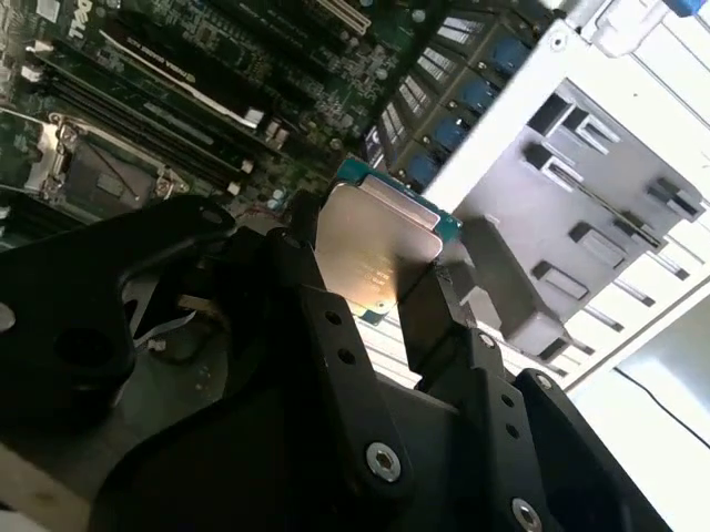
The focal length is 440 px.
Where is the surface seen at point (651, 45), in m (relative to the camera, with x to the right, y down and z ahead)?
(0.220, -0.163, 0.322)

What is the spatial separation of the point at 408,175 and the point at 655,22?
118 mm

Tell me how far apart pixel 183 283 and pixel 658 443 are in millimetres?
721

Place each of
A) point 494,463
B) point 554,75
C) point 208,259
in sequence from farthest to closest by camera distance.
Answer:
point 554,75
point 208,259
point 494,463

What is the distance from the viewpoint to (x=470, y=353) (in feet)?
0.36

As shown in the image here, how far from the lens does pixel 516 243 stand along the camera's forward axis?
39.5 centimetres

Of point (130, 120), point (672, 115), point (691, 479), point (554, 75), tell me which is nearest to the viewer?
point (554, 75)

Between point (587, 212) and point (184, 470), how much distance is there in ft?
1.32

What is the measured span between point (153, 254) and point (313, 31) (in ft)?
0.81

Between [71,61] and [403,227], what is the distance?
10.97 inches

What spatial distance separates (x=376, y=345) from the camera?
0.46m

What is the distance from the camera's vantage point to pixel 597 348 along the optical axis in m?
0.48

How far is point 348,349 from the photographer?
81 mm

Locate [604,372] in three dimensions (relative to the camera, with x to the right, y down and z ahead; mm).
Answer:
(287, 124, 500)

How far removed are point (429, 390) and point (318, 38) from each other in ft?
0.83

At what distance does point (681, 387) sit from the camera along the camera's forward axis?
21.25 inches

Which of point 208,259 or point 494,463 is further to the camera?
point 208,259

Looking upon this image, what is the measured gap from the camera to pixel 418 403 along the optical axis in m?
0.09

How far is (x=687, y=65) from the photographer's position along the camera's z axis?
33.0cm

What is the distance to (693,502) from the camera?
0.68 m

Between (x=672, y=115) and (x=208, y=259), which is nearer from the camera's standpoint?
(x=208, y=259)

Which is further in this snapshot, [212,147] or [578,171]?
[578,171]

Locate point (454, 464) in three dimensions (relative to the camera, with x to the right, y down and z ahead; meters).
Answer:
(0.018, 0.036, 0.077)
